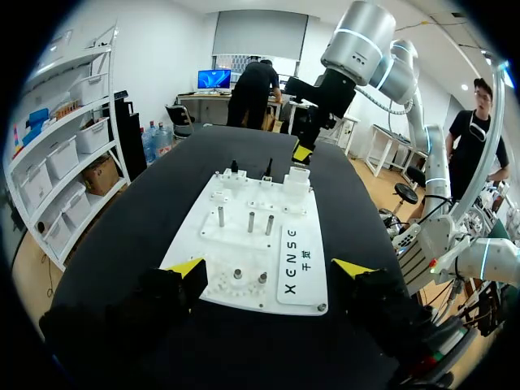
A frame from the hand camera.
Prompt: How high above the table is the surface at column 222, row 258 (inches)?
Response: It's 0 inches up.

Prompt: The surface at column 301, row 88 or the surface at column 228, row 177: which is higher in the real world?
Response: The surface at column 301, row 88 is higher.

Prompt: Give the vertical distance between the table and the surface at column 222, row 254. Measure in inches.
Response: Its height is 0 inches.

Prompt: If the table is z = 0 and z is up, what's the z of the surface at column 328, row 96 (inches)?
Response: It's 9 inches up.

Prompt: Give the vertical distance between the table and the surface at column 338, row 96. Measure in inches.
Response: Its height is 9 inches.

